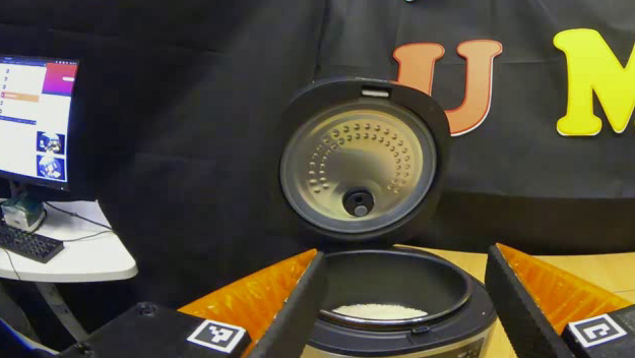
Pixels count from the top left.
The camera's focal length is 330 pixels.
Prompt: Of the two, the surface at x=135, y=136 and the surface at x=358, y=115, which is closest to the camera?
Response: the surface at x=358, y=115

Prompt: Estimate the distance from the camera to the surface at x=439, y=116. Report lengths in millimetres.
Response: 328 millimeters

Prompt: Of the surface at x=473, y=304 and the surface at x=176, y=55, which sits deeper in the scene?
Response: the surface at x=176, y=55

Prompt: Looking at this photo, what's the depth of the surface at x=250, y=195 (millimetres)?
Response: 951 millimeters

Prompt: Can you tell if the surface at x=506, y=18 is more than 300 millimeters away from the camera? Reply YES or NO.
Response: YES

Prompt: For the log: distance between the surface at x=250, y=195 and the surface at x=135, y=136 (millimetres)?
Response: 391 millimeters

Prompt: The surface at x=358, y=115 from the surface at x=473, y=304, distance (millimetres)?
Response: 248 millimeters

